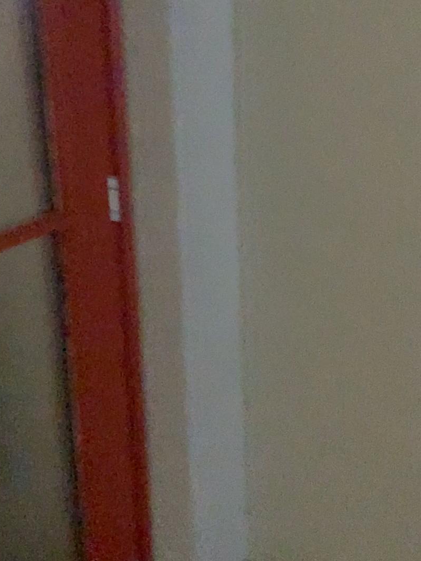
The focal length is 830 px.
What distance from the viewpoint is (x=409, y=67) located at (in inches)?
63.0

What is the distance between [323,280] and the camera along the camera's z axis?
1.86m

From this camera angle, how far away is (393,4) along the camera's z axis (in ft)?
5.17

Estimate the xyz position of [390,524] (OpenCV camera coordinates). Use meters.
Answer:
(0.40, 0.55, 1.96)

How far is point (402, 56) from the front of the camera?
5.26ft

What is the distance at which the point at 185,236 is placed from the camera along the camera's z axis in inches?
69.6

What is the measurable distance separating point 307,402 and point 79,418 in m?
0.59

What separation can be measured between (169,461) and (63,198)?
2.22 ft

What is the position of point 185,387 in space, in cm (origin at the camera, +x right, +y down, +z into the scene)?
(-5, 23, 184)

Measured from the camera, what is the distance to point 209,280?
6.08 feet

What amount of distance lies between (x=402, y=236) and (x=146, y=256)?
525mm

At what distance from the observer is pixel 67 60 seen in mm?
1425

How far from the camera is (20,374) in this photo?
188cm

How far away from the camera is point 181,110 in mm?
1664

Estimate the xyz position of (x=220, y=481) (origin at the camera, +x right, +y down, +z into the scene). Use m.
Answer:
(0.02, 0.47, 2.03)
